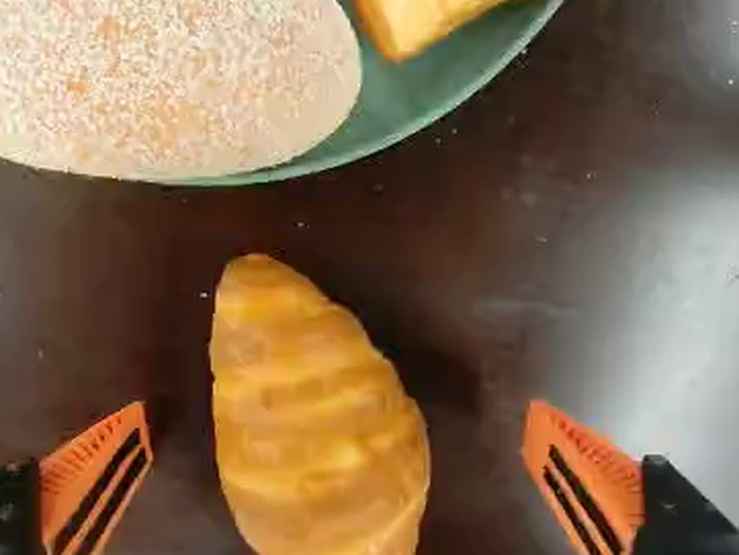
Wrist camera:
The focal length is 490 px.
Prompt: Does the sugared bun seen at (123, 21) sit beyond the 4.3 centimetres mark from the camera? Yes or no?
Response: yes

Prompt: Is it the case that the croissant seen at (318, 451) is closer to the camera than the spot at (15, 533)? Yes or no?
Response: no

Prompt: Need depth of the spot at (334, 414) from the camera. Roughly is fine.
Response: I'd estimate 14 centimetres.

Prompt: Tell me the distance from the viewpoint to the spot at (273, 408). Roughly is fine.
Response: It's about 14 centimetres away.

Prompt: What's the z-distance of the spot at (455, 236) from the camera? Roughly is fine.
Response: I'd estimate 18 centimetres.

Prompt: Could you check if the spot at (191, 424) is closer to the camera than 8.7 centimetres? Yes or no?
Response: no

